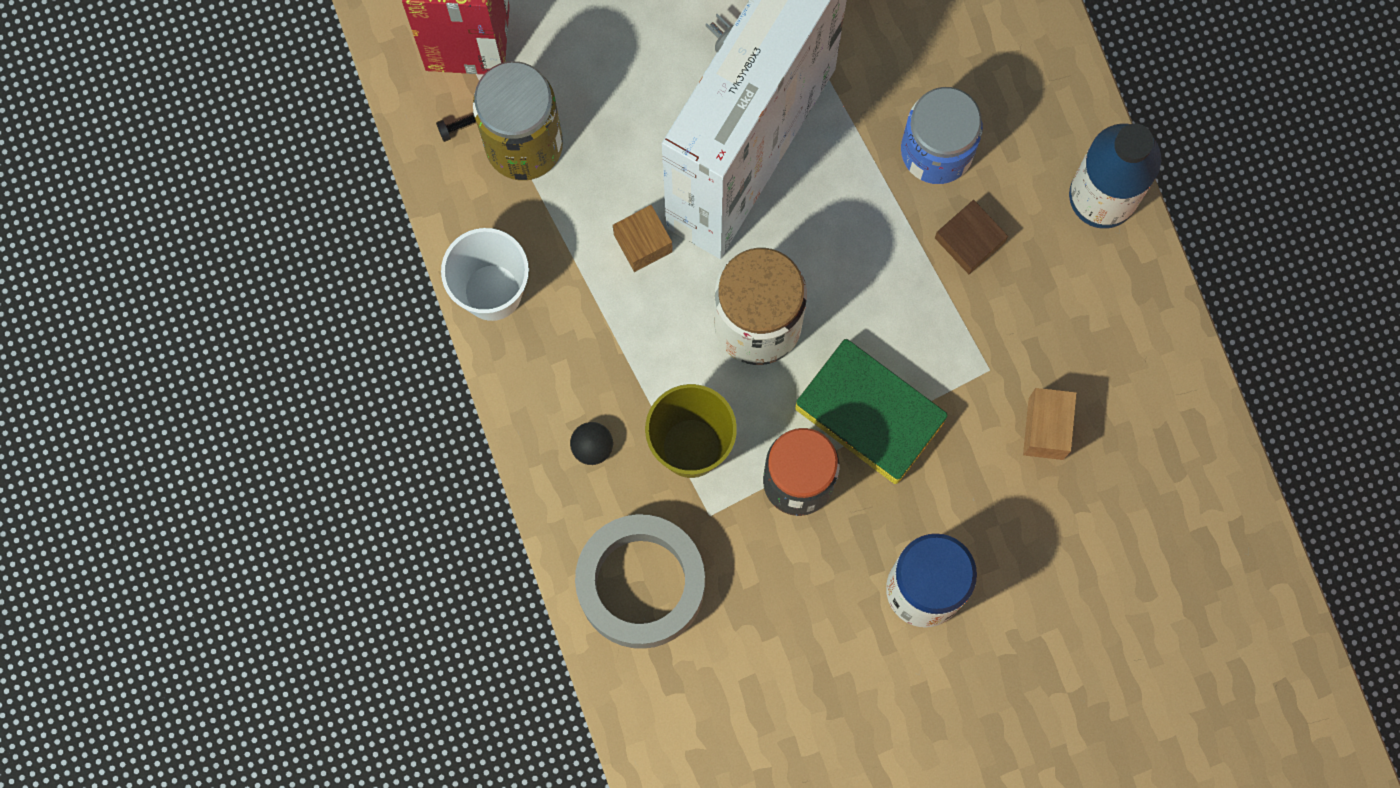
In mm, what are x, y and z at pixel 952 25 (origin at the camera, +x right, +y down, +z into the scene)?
(225, -328, 2365)

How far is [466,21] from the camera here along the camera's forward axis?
2.21 meters

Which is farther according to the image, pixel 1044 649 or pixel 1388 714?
pixel 1388 714

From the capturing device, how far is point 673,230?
2323 mm

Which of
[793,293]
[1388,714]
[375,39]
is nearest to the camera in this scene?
[793,293]

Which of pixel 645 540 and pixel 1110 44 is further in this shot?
pixel 1110 44

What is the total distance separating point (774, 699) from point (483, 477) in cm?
105.1

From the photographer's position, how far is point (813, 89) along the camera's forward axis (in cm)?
228.8

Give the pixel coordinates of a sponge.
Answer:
(870, 411)

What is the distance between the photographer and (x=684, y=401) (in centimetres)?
224.3

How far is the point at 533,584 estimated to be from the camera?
3.22 m

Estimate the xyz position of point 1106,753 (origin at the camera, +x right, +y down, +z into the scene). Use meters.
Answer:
(0.344, 0.305, 2.250)

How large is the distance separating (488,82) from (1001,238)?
1.527 feet

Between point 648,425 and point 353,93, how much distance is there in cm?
126.2

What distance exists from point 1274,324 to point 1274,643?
107.7 centimetres

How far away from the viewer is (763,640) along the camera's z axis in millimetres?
2267

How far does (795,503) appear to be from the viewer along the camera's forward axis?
2.21m

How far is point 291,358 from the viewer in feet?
10.73
